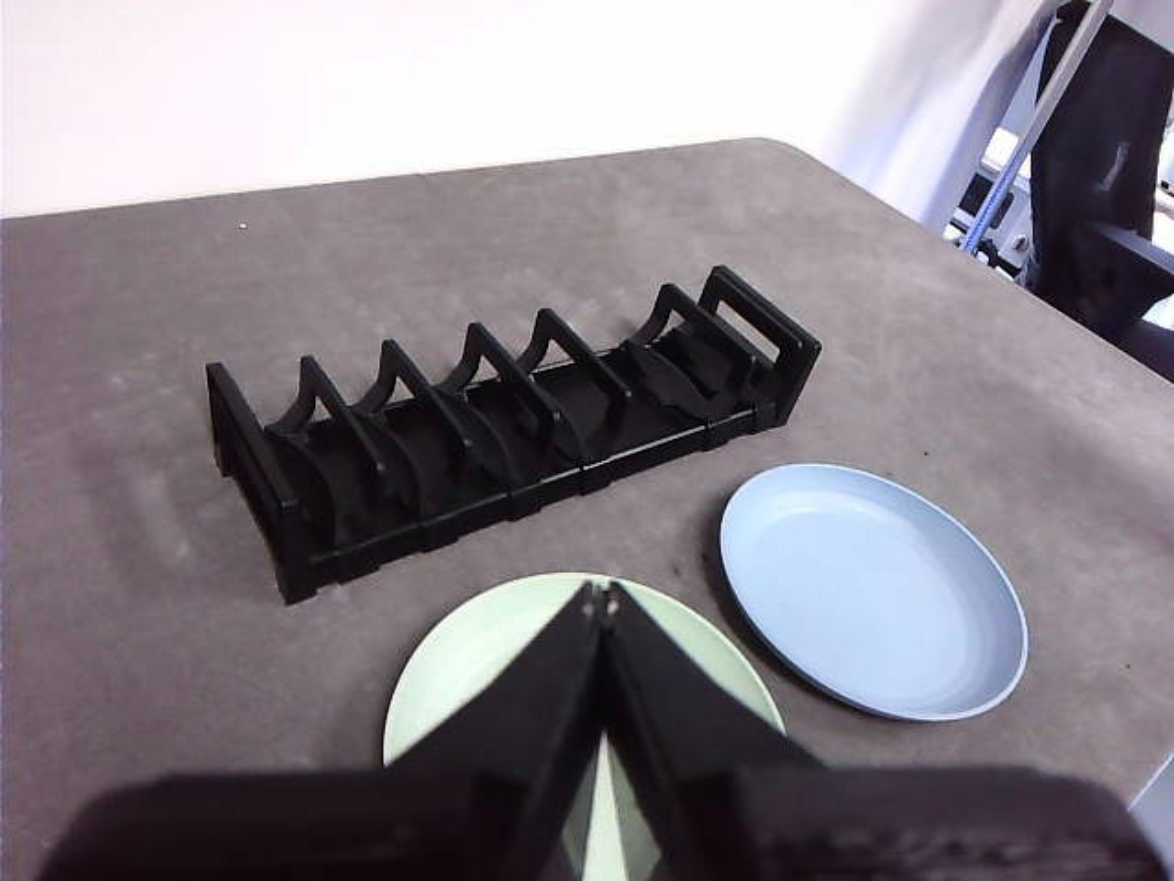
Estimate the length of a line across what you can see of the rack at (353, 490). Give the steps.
Real span: about 39.9 cm
Edges: (240, 485), (805, 377)
Apparent span = sqrt((805 - 240)^2 + (485 - 377)^2) = 575 px
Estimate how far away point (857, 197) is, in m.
1.051
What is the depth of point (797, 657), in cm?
47.8
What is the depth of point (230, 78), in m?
0.681
